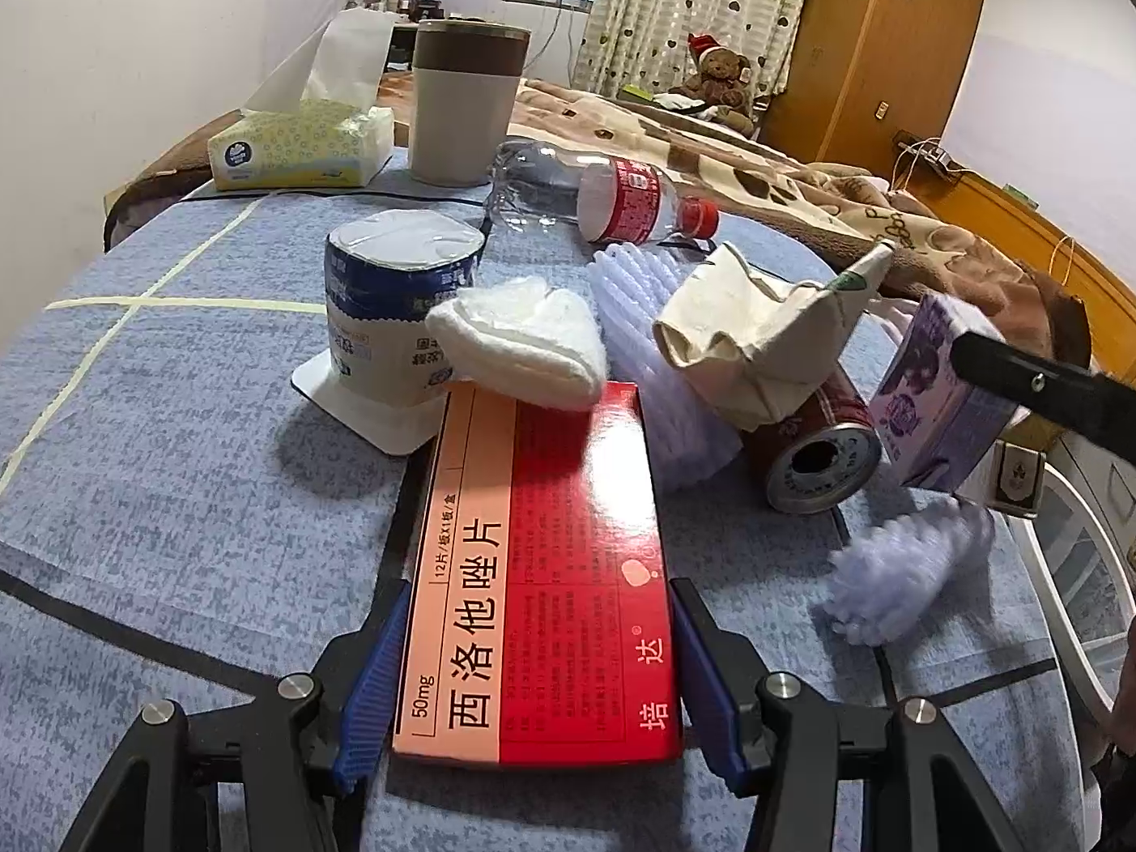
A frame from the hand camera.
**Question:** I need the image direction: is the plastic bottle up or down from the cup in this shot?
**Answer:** down

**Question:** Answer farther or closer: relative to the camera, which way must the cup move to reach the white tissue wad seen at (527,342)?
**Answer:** closer

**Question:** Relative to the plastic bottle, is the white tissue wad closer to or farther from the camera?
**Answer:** closer

